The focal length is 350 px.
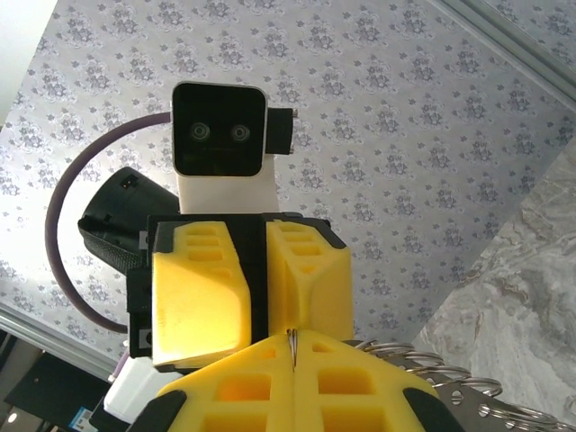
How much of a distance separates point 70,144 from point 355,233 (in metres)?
0.607

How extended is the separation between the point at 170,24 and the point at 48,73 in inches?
10.06

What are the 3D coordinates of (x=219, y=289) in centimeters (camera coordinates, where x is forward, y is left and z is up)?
(9.3, 1.9, -1.9)

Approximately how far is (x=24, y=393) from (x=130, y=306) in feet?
3.111

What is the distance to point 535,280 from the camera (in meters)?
0.542

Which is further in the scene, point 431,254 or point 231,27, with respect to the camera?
point 431,254

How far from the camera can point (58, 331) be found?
2.600 ft

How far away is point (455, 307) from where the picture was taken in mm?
668

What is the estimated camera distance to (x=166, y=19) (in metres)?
0.649

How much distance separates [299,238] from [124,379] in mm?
325

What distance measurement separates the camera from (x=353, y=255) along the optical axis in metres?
0.755

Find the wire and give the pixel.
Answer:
(291, 342)

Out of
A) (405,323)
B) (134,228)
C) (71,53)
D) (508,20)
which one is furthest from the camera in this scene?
(405,323)

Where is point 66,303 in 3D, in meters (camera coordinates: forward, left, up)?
(0.776, 0.497, -0.195)

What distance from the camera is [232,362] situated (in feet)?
0.245

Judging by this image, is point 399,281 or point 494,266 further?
point 399,281

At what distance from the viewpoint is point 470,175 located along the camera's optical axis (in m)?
0.718

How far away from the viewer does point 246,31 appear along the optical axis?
0.655m
